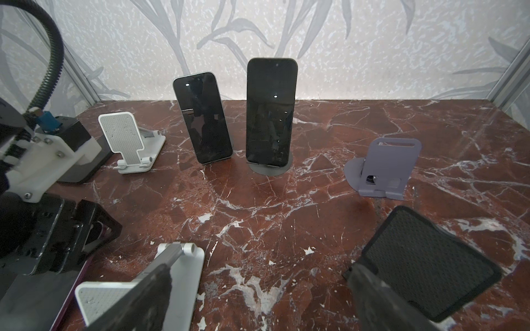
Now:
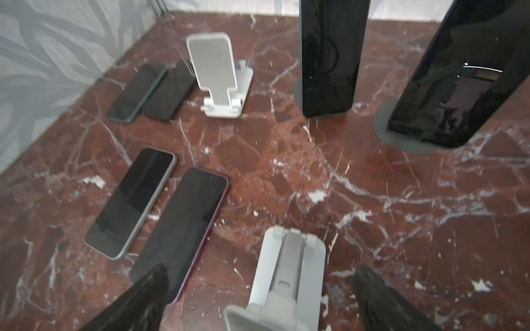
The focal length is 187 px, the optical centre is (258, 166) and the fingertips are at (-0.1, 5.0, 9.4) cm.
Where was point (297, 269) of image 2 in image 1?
[167, 263]
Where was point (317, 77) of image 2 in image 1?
[200, 134]
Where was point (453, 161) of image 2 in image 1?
[295, 176]
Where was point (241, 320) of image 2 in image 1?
[89, 292]
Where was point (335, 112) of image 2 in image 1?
[223, 157]
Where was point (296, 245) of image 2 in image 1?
[171, 249]
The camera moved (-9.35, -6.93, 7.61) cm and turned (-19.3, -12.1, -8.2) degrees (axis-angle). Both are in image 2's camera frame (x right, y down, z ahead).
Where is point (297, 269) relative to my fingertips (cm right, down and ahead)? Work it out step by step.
In image 1: (167, 263)
Lens distortion: small
With the camera's turn undone = (167, 263) rotated by (19.3, 12.1, 8.2) degrees = (211, 180)
Parallax in y = 180 - 269 = -89 px
Pixels from centre = 180 - 166 = 14 px
Depth = (focal length × move down - pixels from centre × move ahead) / parallax = (187 × (-6.93) - 14 × 7.61) / (-89) = (-1295.91 - 106.54) / (-89) = -1402.45 / (-89) = 15.8 cm
Right of the camera ≈ 3.3 cm
Down from the camera ≈ 8.1 cm
From the fingertips = (right, down, depth) - fingertips = (3.3, 8.1, 15.8) - (-0.1, 5.0, 9.4) = (3.4, 3.1, 6.4) cm
Between the fingers? no
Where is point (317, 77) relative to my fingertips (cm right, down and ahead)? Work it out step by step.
In image 1: (200, 134)
Lens distortion: small
With the camera's turn undone = (200, 134) rotated by (19.3, 12.1, 8.2) degrees = (247, 59)
Parallax in x = 247 - 317 = -70 px
Pixels from centre = 247 - 258 = -11 px
Depth = (focal length × move right - pixels from centre × move ahead) / parallax = (187 × (-9.35) - (-11) × 7.61) / (-70) = (-1748.45 - (-83.71)) / (-70) = -1664.74 / (-70) = 23.8 cm
Right of the camera ≈ 7.6 cm
Down from the camera ≈ -10.7 cm
From the fingertips = (right, down, depth) - fingertips = (7.6, -10.7, 23.8) - (-0.1, 5.0, 9.4) = (7.7, -15.7, 14.4) cm
Between the fingers? no
